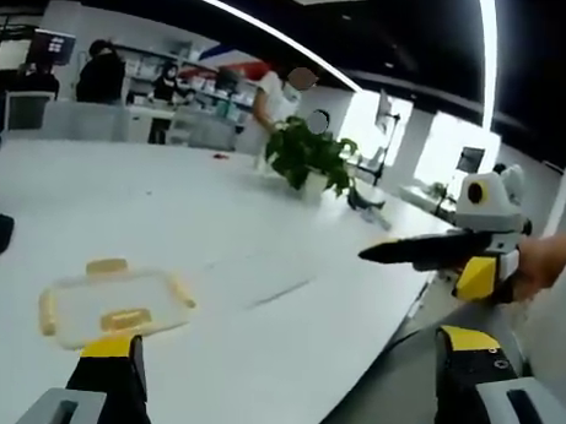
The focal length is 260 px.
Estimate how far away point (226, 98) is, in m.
4.380
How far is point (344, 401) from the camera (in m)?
0.239
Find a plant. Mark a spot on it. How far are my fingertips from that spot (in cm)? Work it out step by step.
Where the fingertips would meet: at (284, 315), depth ≈ 12.4 cm
Plant: at (296, 152), depth ≈ 90.2 cm
Forward = object depth - fingertip depth = 90.2 - 12.4 = 77.8 cm
Right of the fingertips ≈ 2.6 cm
Down from the fingertips ≈ -27.2 cm
Total distance = √(forward² + right² + down²) = √(77.8² + 2.6² + (-27.2)²) = 82.5 cm
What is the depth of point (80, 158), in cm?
62.2
